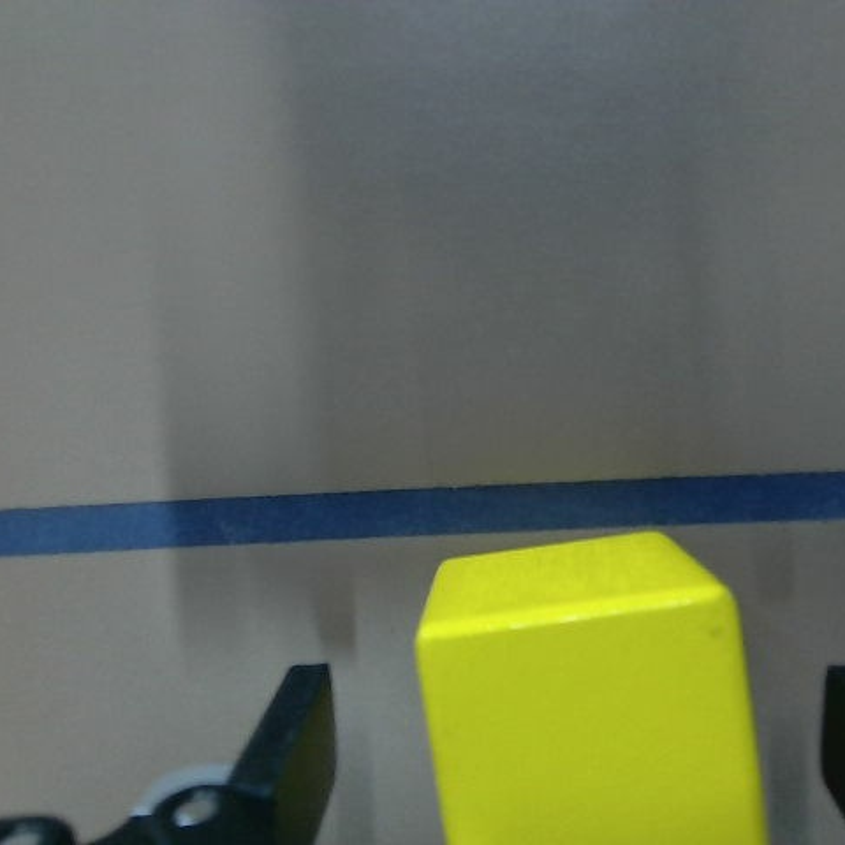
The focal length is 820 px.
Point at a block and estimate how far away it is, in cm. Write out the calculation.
Pixel: (585, 676)
Opposite edges: (428, 725), (745, 682)
Size in the image = sqrt((745 - 428)**2 + (725 - 682)**2) = 320 px
Physical size ~ 5.0 cm
Depth = focal length * physical size / size in the image = 820 * 5.0 / 320 = 12.8 cm
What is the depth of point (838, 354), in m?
0.175
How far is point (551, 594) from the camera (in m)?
0.136
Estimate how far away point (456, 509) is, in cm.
17.8
